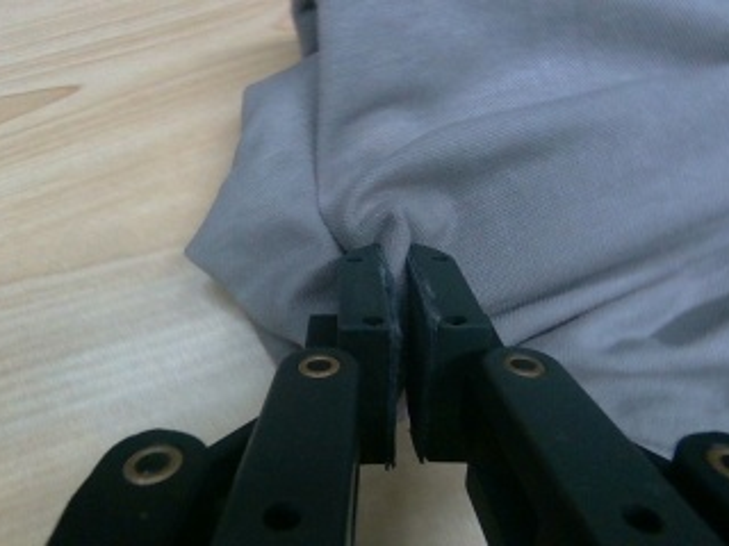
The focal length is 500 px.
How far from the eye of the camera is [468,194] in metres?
0.107

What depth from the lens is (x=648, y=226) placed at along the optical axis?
4.13 inches

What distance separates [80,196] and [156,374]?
0.057m

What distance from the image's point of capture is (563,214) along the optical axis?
10.4 centimetres

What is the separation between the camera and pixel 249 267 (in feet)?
0.325

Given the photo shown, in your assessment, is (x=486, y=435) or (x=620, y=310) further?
(x=620, y=310)

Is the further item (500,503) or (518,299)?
(518,299)

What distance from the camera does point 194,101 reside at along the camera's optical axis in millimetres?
147

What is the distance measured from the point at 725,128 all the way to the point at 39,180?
0.177 metres

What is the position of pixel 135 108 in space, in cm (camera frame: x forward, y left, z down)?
(14.6, 6.9, -5.0)

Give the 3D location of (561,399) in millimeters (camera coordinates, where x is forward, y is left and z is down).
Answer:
(64, -25, 16)

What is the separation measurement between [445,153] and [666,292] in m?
0.054

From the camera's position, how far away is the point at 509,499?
0.215 ft

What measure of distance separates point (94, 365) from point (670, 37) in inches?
6.67

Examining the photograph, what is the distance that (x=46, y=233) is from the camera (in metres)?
0.127

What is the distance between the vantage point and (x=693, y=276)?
0.106 meters

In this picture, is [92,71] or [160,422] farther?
[92,71]

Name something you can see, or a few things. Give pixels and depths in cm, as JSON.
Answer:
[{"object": "garment", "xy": [604, 149], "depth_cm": 11.2}]
